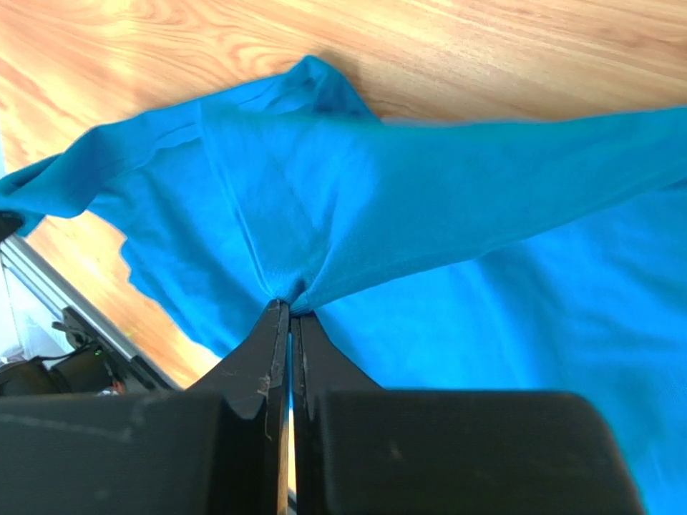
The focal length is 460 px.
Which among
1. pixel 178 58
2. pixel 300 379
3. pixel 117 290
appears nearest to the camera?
pixel 300 379

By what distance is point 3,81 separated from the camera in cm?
49.2

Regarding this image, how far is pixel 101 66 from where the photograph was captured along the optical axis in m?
0.382

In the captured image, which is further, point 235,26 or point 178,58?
point 178,58

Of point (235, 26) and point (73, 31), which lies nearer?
point (235, 26)

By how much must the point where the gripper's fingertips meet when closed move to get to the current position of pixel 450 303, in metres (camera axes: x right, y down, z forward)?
(0.078, 0.010, 0.128)

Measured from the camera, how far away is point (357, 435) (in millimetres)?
32

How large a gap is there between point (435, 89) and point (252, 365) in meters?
0.193

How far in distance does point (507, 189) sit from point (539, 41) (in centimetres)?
6.4

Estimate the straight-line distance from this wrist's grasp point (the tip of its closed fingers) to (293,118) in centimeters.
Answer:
15.3

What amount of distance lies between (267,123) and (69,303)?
49.4 centimetres

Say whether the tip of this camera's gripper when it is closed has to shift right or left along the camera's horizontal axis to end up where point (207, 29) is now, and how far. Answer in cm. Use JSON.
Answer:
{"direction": "left", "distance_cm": 7.6}

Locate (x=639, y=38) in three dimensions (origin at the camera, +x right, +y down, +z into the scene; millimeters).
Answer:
(114, -85, 190)

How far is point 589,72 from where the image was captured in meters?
0.203

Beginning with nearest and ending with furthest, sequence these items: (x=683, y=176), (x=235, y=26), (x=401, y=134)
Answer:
(x=683, y=176) → (x=401, y=134) → (x=235, y=26)

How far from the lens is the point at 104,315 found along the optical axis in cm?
56.4

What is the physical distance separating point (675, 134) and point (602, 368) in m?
0.115

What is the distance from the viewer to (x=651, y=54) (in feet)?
0.625

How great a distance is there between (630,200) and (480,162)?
2.49 inches

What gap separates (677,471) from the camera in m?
0.234

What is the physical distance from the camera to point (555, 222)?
219 millimetres

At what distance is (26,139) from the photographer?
512mm

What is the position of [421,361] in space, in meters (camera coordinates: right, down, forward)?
(0.049, 0.067, 0.303)

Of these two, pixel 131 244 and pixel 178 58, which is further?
pixel 131 244

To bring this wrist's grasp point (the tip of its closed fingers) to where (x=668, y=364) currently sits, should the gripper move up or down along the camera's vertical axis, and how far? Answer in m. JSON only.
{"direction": "down", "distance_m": 0.032}

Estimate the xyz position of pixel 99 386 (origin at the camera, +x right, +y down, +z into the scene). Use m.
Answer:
(-0.317, 0.168, 0.567)

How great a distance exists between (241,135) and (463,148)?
136mm
